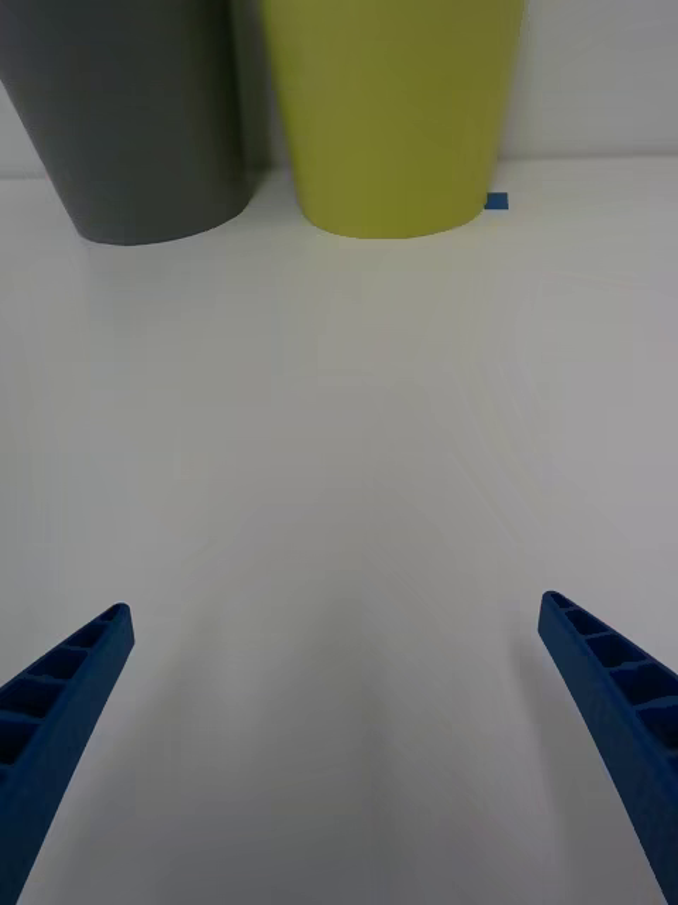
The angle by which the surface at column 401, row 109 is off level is 82°.
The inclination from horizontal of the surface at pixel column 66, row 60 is 83°.
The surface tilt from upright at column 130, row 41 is 7°.
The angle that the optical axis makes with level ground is 43°.
